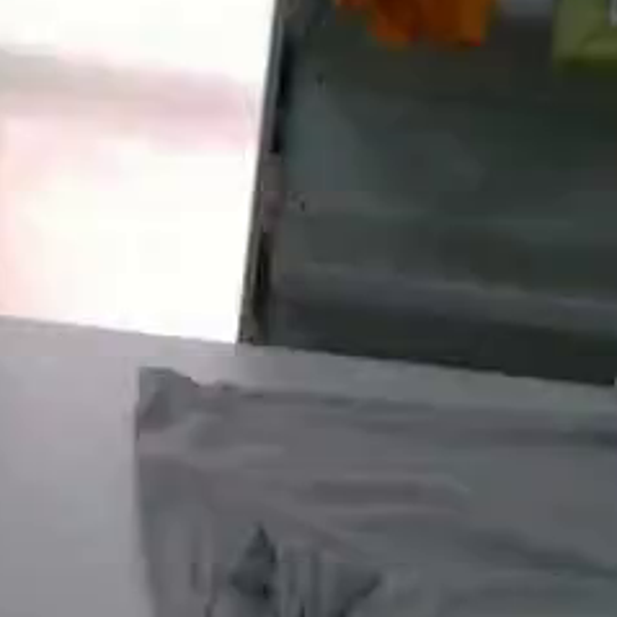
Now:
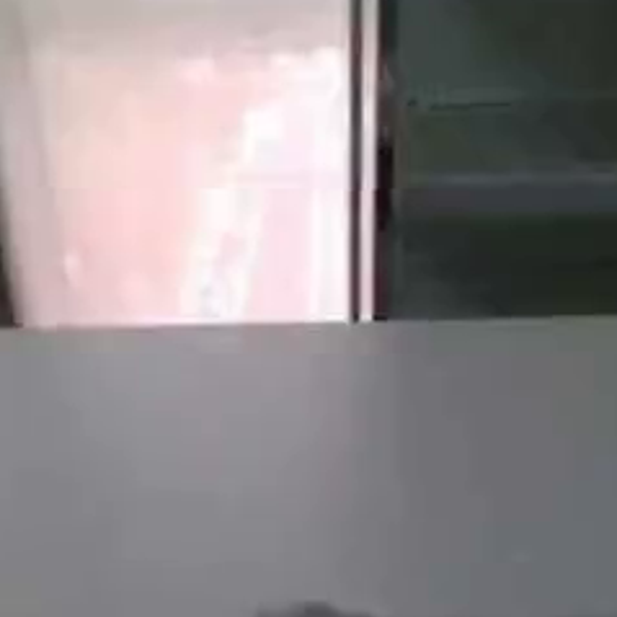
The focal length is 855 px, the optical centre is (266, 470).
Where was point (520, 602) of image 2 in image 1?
[261, 488]
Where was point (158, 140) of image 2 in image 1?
[81, 200]
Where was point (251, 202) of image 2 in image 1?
[157, 266]
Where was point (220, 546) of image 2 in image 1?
[81, 443]
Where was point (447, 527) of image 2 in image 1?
[230, 451]
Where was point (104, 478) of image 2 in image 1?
[7, 401]
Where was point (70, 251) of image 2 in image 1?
out of view
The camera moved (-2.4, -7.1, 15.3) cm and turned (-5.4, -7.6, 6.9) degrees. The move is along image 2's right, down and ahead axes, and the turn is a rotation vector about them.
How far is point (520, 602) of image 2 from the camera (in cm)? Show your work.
In image 1: (261, 488)
Lens distortion: small
With the camera's turn undone = (261, 488) rotated by (5.4, 7.6, -6.9) degrees = (372, 401)
Parallax in y = 401 - 602 = -201 px
Pixels from centre = 401 - 470 = -69 px
Depth = (focal length × move down - pixels from centre × move ahead) / parallax = (855 × (-7.1) - (-69) × 15.3) / (-201) = (-6070.5 - (-1055.7)) / (-201) = -5014.8 / (-201) = 24.9 cm
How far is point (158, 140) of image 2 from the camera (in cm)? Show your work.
In image 1: (81, 200)
Lens distortion: small
With the camera's turn undone = (81, 200) rotated by (5.4, 7.6, -6.9) degrees = (157, 134)
Parallax in y = 134 - 140 = -6 px, too small to triangulate
Depth ≈ 146.6 cm
